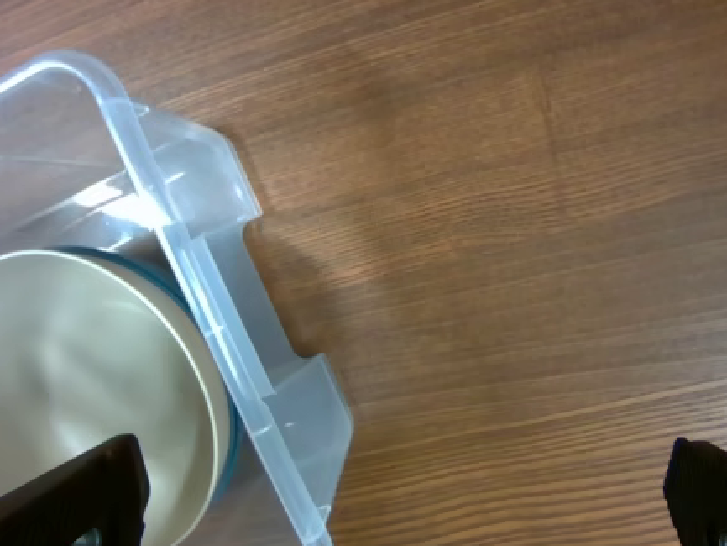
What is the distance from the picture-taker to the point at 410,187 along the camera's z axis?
1.155 feet

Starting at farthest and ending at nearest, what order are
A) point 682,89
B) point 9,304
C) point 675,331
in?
point 9,304, point 675,331, point 682,89

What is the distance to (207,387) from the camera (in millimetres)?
308

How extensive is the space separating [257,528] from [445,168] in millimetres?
298

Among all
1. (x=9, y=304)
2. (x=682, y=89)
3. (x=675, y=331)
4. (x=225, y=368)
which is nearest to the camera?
(x=225, y=368)

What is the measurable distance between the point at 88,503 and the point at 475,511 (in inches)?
13.61

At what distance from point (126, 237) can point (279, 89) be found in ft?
0.495

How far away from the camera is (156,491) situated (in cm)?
38.7

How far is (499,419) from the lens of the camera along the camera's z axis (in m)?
0.363

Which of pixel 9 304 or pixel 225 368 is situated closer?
pixel 225 368

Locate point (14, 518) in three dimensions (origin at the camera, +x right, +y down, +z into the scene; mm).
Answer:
(-41, 29, 69)

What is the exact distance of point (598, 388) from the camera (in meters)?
0.345

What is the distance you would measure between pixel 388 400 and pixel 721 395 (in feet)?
0.714

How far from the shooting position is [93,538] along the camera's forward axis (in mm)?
85

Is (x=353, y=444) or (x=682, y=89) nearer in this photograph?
(x=682, y=89)

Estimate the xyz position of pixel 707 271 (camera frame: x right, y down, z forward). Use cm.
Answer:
(21.4, -0.1, 31.8)

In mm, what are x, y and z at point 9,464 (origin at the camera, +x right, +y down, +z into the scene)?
(-237, 129, 392)

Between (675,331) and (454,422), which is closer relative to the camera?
(675,331)

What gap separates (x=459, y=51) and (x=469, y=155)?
0.064 metres

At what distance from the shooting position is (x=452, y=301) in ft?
1.174

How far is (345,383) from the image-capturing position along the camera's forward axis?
38.4cm

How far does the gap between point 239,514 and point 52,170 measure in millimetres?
282

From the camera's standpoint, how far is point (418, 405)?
0.374 metres
